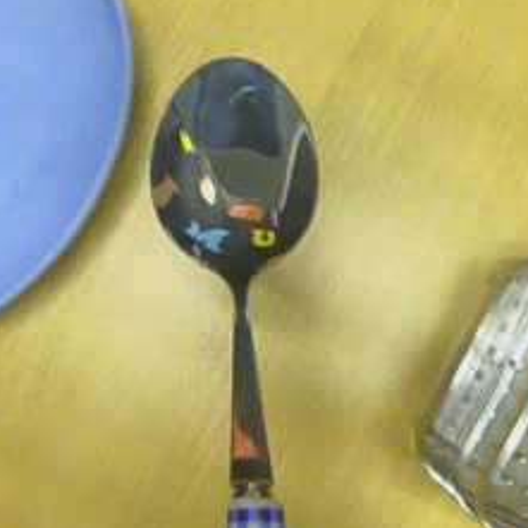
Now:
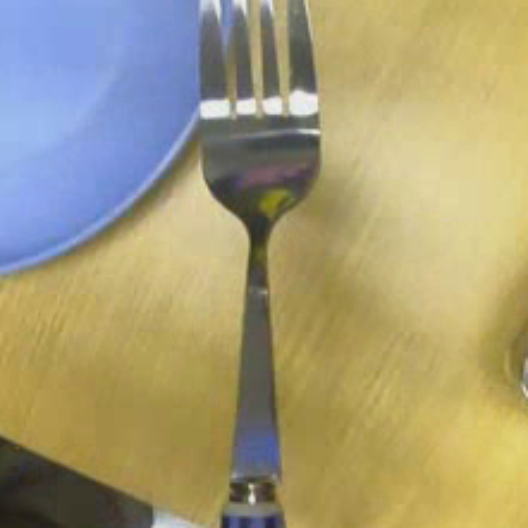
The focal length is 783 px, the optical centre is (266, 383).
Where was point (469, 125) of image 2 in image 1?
[372, 200]
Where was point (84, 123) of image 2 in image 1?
[0, 202]
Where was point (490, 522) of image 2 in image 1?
out of view
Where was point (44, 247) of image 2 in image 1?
out of view
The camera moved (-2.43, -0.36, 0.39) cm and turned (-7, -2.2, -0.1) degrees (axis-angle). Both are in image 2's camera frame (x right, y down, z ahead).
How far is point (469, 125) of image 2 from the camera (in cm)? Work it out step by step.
Match in image 1: (372, 200)
Lens distortion: too large to triangulate
Depth ≈ 26.7 cm
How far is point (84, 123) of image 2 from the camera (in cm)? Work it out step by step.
Match in image 1: (0, 202)
Lens distortion: too large to triangulate
Depth ≈ 26.6 cm
